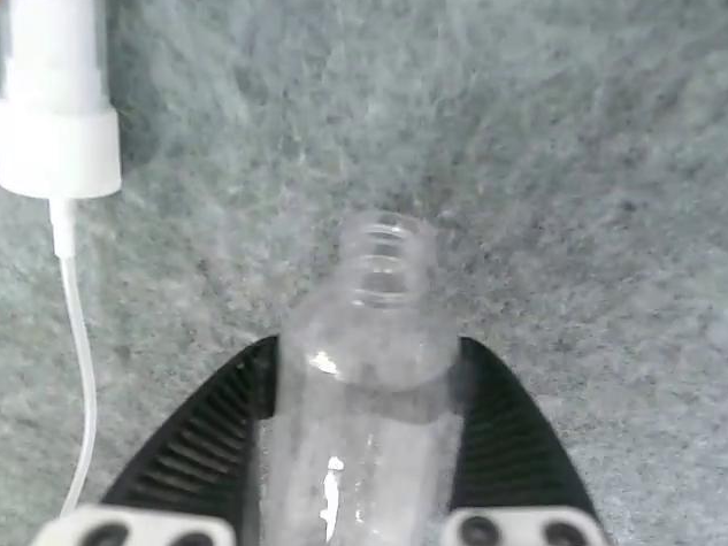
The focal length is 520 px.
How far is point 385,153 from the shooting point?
0.116 metres

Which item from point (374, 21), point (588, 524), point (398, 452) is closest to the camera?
point (588, 524)

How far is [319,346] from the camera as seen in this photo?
0.124 m

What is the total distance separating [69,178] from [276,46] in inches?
1.98

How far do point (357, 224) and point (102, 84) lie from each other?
61 millimetres

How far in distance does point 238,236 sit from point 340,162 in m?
0.031

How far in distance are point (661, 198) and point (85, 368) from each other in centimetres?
15.4

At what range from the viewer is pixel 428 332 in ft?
0.407

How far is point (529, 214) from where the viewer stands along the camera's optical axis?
11.9 cm

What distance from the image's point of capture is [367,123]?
11.3cm

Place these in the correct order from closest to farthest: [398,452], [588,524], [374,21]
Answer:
[588,524], [374,21], [398,452]

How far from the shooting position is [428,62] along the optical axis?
0.107 meters

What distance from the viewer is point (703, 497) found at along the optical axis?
6.04 inches

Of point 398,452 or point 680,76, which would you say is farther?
point 398,452

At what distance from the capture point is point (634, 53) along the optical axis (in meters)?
0.104

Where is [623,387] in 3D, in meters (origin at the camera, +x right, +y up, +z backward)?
(0.070, -0.031, -0.138)

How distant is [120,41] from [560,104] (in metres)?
0.093

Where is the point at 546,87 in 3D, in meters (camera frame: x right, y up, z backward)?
(0.038, 0.039, -0.108)

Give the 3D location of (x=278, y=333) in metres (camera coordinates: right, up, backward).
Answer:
(-0.022, -0.016, -0.133)

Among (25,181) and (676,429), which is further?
(676,429)

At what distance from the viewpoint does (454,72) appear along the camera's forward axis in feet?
0.354

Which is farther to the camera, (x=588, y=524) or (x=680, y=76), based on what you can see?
(x=680, y=76)

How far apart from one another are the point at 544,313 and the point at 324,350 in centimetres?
5.6
